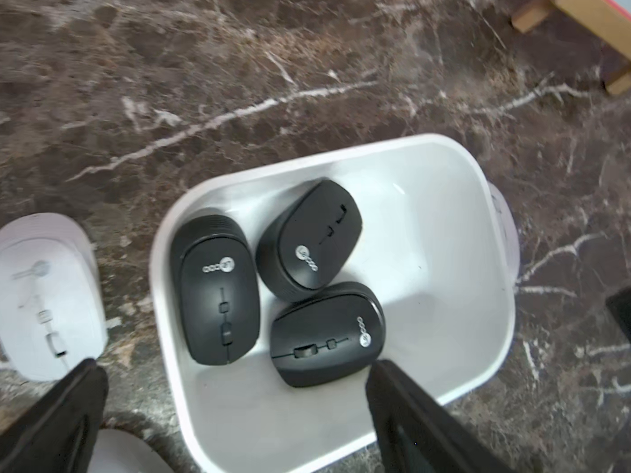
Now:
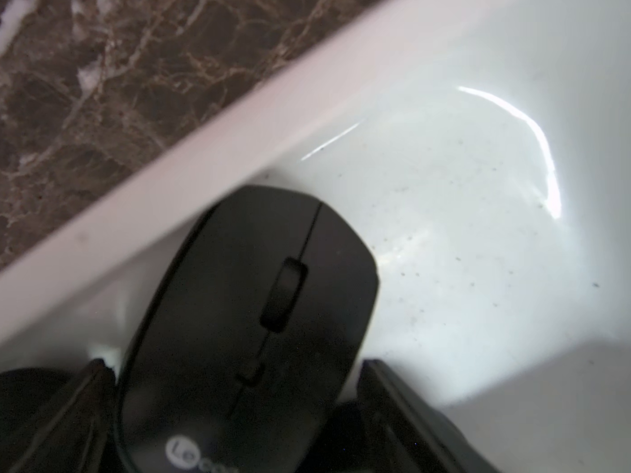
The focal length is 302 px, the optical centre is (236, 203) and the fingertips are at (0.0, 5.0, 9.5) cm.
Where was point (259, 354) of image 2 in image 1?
[328, 226]
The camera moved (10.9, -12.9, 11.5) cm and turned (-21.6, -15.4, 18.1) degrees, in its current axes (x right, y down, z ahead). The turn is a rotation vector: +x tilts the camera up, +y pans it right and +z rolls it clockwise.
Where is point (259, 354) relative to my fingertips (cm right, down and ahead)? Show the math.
Same point in image 1: (328, 226)
Lens distortion: small
Corrected for the turn = (328, 226) rotated by (21.6, 15.4, -18.1) degrees = (420, 54)
Disparity in y = 54 - 354 = -300 px
Pixels from centre = 54 - 203 = -149 px
Depth = (focal length * move down - pixels from centre * move ahead) / disparity = (302 * (-12.9) - (-149) * 11.5) / (-300) = (-3895.8 - (-1713.5)) / (-300) = -2182.3 / (-300) = 7.3 cm
Right of the camera ≈ 0.5 cm
Down from the camera ≈ 3.4 cm
Offset = (right, down, depth) - fingertips = (0.5, 3.4, 7.3) - (0.0, 5.0, 9.5) = (0.5, -1.6, -2.2) cm
Between the fingers? no
